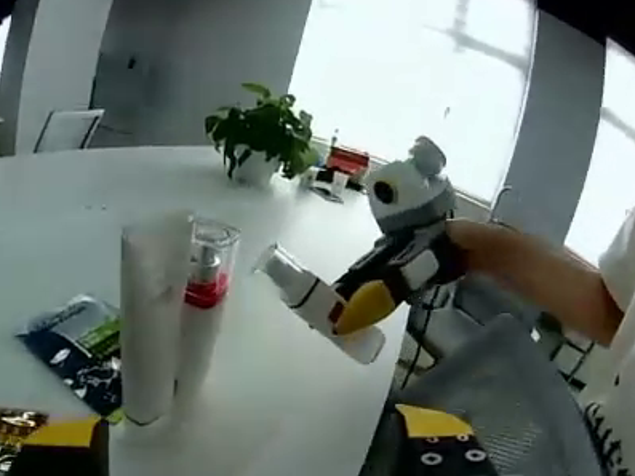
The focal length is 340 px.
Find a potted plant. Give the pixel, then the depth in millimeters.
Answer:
(266, 133), 1022 millimeters

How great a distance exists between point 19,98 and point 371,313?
2895 mm

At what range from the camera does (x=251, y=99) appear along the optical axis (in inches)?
101.73

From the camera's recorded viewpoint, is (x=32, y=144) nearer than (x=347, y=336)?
No

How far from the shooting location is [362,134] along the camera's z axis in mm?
2469

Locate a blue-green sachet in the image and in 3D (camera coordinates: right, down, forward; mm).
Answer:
[77,347], at (-229, 107, 255)

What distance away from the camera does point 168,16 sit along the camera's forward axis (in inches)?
100.09

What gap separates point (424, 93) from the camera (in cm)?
226.1

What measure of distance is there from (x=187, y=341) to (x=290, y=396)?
0.145 metres

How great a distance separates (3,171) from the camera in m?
0.598

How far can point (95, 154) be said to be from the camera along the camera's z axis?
3.212ft

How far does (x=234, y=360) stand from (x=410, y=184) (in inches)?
9.84

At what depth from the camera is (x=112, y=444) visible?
18.8 cm

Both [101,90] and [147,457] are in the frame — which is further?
[101,90]

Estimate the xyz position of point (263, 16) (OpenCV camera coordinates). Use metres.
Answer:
(-0.355, -1.873, 2.384)

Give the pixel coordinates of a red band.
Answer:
(207, 286)

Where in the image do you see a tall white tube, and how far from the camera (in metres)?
(152, 325), 0.163 metres

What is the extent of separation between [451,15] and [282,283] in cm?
272.5

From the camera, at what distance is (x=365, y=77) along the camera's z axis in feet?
7.721

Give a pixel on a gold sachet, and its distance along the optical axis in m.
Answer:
(7, 436), 0.137 m

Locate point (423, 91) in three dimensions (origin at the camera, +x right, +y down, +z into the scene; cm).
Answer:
(82.1, -107.1, 226.1)

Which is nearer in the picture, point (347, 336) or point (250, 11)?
point (347, 336)

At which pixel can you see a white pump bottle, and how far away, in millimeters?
(303,289), 237 millimeters
